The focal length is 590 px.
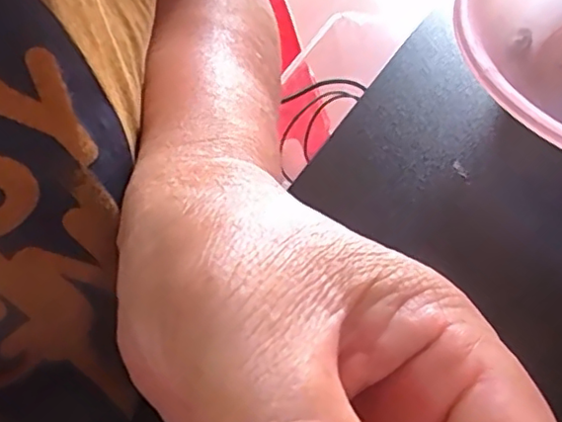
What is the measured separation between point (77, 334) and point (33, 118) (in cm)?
5.4

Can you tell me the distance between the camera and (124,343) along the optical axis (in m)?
0.161

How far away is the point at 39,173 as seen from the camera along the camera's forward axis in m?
0.159

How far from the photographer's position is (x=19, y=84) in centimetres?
15.7

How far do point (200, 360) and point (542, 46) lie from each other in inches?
9.38

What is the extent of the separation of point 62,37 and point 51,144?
0.027 m

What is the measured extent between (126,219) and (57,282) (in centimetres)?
2.2

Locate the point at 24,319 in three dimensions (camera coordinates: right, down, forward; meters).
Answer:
(-0.058, 0.026, 0.155)

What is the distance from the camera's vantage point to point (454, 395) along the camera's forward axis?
0.330 feet

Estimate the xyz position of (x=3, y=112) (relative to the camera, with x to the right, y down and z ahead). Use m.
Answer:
(-0.061, -0.022, 0.155)

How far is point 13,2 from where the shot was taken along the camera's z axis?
0.514ft

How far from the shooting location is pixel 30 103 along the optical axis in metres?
0.157

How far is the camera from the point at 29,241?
0.524 feet

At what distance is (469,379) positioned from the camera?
3.96 inches

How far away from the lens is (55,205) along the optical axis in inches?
6.36

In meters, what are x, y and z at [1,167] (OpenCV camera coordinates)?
(-0.061, -0.009, 0.154)

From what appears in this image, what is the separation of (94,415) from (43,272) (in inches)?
1.74
